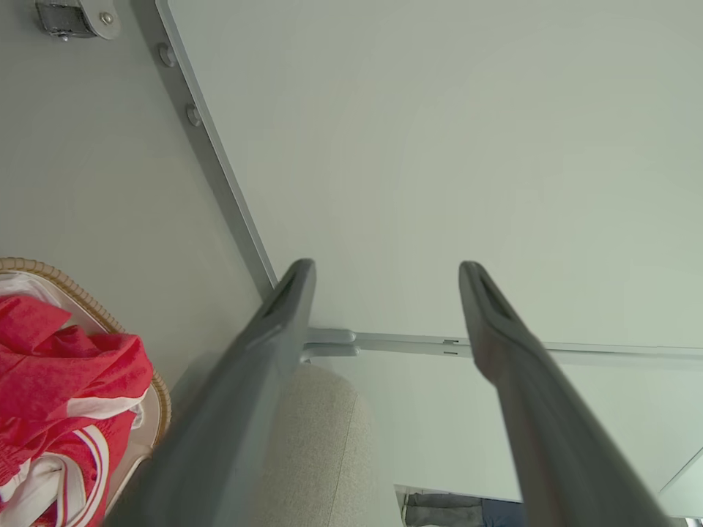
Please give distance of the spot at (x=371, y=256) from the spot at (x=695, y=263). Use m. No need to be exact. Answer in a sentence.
The distance of the spot at (x=371, y=256) from the spot at (x=695, y=263) is about 0.59 metres.
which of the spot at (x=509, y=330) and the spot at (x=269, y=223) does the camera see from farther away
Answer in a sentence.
Of the spot at (x=509, y=330) and the spot at (x=269, y=223), the more distant from the viewpoint is the spot at (x=269, y=223).
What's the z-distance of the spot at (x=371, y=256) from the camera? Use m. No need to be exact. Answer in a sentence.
From the look of it, the spot at (x=371, y=256) is 0.75 metres from the camera.
